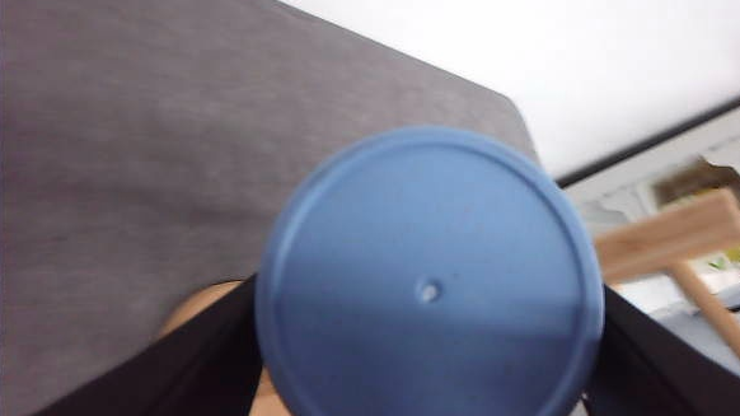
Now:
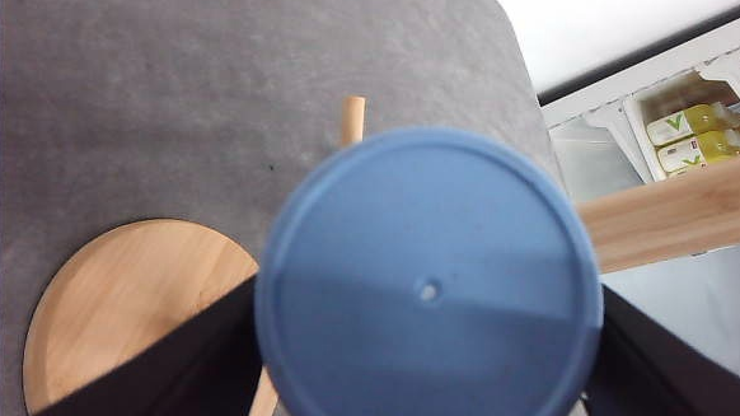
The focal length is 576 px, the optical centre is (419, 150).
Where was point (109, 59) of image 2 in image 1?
[209, 159]
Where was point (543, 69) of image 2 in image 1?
[556, 158]
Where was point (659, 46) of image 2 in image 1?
[666, 134]
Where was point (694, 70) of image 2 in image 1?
[701, 156]
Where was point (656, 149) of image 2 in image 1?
hidden
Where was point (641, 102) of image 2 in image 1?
[653, 186]
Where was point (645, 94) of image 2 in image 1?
[656, 179]
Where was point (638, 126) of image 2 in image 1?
[652, 209]
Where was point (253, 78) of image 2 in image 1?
[310, 171]
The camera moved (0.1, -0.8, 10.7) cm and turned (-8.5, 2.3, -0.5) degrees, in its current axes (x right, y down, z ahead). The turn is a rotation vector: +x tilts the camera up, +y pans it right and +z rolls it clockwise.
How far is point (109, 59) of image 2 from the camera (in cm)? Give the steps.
Same point in image 1: (209, 159)
Lens distortion: small
With the camera's turn undone = (209, 159) rotated by (8.5, -2.3, 0.5) degrees = (181, 71)
Parallax in x = 181 - 109 = 72 px
Pixels from centre = 181 - 419 = -238 px
Depth = (focal length · move right - pixels from centre · move ahead) / parallax = (576 · 0.1 - (-238) · 10.7) / 72 = (57.6 - (-2546.6)) / 72 = 2604.2 / 72 = 36.2 cm
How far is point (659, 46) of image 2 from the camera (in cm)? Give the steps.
Same point in image 1: (666, 134)
Lens distortion: small
With the camera's turn undone = (666, 134) rotated by (8.5, -2.3, 0.5) degrees = (643, 51)
Parallax in x = 643 - 659 = -16 px
Pixels from centre = 643 - 419 = 224 px
Depth = (focal length · move right - pixels from centre · move ahead) / parallax = (576 · 0.1 - 224 · 10.7) / (-16) = (57.6 - 2396.8) / (-16) = -2339.2 / (-16) = 146.2 cm
